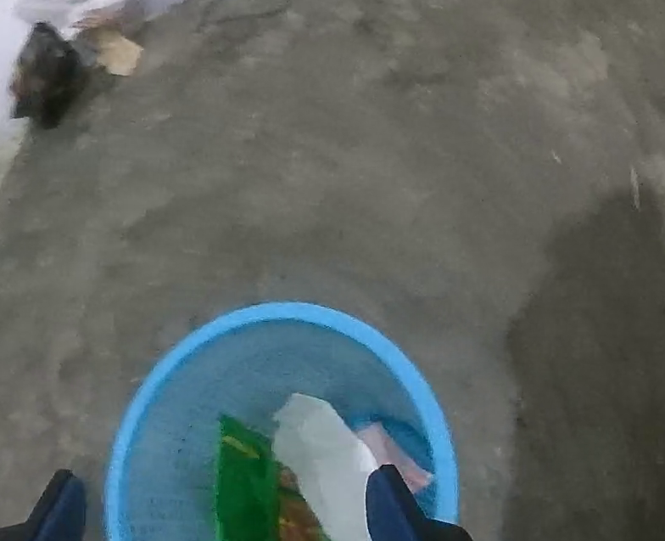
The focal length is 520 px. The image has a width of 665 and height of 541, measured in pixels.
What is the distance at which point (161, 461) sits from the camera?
35.6 cm

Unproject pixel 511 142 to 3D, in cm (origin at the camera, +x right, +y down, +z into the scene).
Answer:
(21.1, -15.2, 57.3)

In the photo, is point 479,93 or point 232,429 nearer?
point 232,429

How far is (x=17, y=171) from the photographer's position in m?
1.076

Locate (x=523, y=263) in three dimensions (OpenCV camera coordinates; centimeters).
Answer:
(19.8, -1.2, 51.3)

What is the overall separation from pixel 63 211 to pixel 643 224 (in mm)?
942

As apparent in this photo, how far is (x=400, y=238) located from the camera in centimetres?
57.9

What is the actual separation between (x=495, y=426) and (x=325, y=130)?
432 millimetres

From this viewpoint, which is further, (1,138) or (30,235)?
(1,138)

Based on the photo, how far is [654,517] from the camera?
36.7cm

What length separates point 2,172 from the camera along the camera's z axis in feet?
3.683

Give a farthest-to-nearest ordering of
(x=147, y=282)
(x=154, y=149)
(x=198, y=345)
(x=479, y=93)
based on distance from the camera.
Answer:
(x=154, y=149) > (x=147, y=282) > (x=479, y=93) > (x=198, y=345)

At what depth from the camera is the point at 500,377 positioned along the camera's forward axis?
1.565 ft

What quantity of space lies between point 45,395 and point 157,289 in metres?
0.272

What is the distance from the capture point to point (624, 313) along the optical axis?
1.486 ft

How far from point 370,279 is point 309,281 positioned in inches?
2.96

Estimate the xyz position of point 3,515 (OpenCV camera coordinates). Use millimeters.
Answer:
(-537, 399, 665)

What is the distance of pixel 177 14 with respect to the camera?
1019 millimetres

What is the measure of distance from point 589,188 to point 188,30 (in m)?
0.814

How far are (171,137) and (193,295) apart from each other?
318 mm

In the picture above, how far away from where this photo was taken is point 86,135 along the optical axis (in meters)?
0.976

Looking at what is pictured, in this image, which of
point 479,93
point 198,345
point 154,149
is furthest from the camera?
point 154,149
